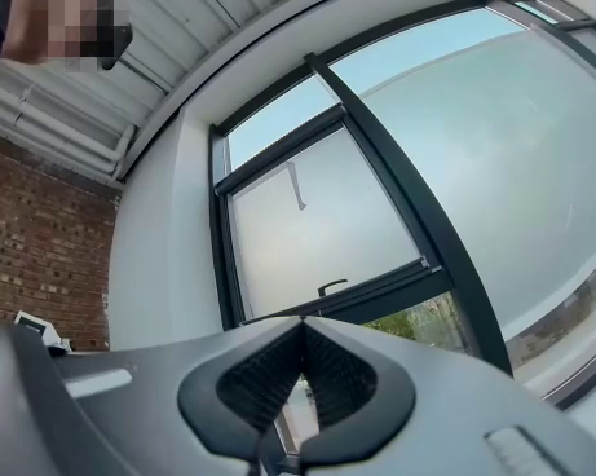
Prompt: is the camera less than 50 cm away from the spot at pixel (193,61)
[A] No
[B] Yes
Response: [A]

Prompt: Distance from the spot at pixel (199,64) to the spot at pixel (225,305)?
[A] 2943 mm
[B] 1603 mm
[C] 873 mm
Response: [B]

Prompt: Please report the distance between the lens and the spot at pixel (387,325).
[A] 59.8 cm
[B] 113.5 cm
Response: [A]

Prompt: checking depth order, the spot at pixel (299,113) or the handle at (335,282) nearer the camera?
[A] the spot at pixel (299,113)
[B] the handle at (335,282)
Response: [B]

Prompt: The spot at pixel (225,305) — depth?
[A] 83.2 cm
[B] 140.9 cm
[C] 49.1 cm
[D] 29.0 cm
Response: [A]

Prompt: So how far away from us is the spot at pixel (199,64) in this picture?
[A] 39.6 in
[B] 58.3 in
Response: [A]

